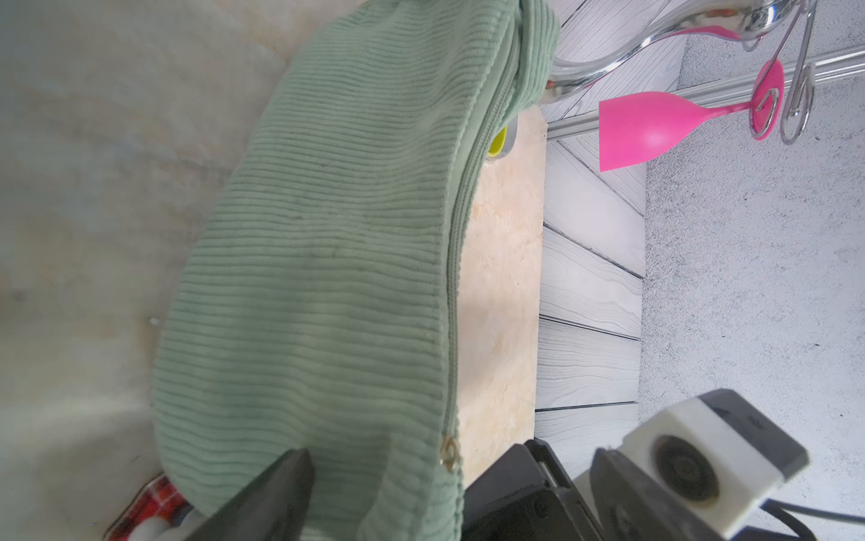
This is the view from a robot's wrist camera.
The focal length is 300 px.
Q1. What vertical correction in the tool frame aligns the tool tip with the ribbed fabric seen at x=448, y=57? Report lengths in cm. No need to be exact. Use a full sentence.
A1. The up/down move of the end effector in its own frame that lines it up with the ribbed fabric seen at x=448, y=57 is 11 cm up.

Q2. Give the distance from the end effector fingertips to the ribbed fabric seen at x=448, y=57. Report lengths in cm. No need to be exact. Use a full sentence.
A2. The distance from the fingertips to the ribbed fabric seen at x=448, y=57 is 15 cm.

